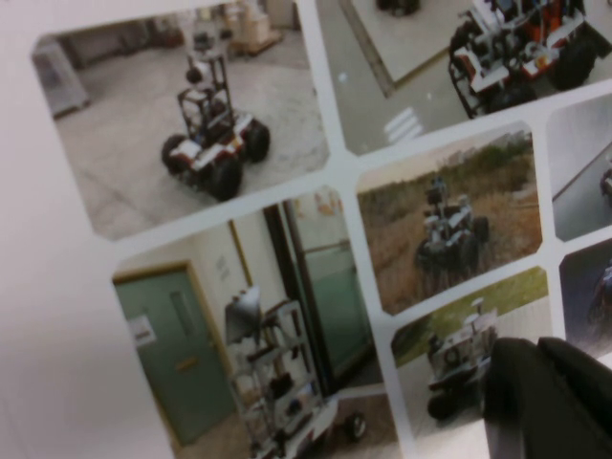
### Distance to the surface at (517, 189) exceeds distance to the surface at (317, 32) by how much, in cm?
About 2.1 centimeters.

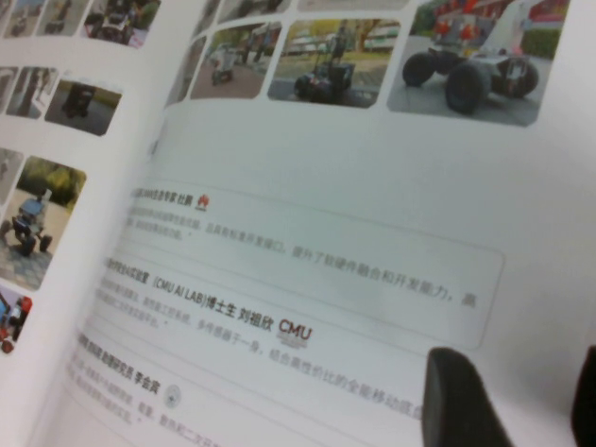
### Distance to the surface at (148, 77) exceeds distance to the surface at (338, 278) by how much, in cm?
About 10.4 centimeters.

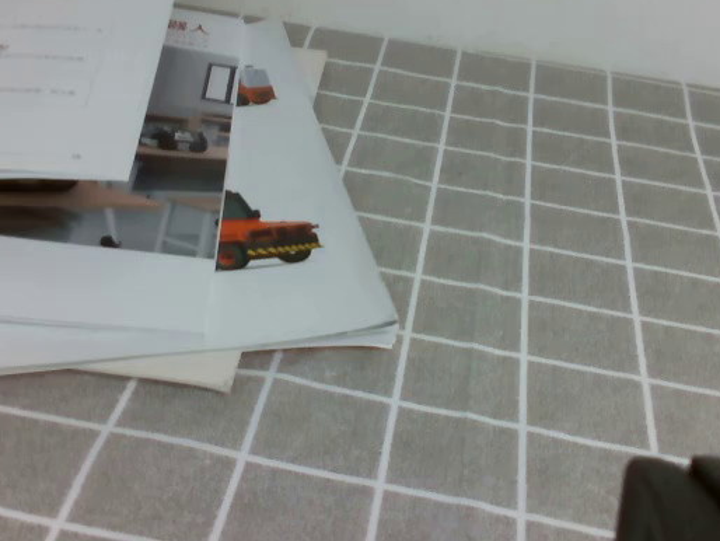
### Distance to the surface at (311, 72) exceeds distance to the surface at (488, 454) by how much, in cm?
About 20.4 centimeters.

